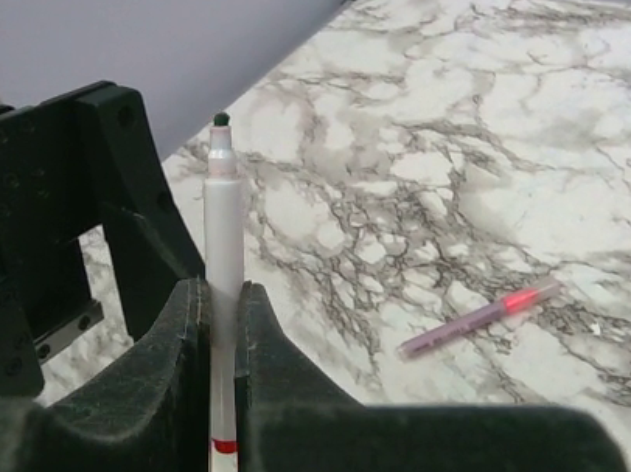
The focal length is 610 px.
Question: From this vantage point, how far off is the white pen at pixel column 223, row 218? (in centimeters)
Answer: Measured from the camera, the white pen at pixel column 223, row 218 is 13.6 cm away.

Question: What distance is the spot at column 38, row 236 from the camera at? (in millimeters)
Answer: Along the camera's viewing axis, the spot at column 38, row 236 is 195 mm out.

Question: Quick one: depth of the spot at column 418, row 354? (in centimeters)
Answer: From the lens, the spot at column 418, row 354 is about 44.4 cm away.

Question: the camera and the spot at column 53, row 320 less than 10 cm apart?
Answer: No

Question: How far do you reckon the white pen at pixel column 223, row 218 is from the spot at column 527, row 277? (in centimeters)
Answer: The segment joining the white pen at pixel column 223, row 218 and the spot at column 527, row 277 has a length of 36.6 cm.

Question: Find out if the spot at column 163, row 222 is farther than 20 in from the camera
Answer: No

